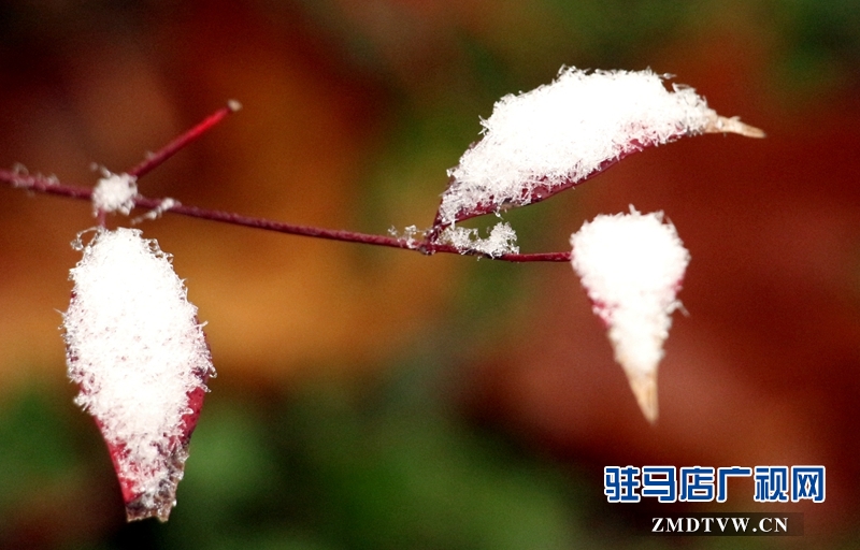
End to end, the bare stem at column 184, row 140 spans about 1.5 centimetres.
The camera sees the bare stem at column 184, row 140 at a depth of 12.5 centimetres.
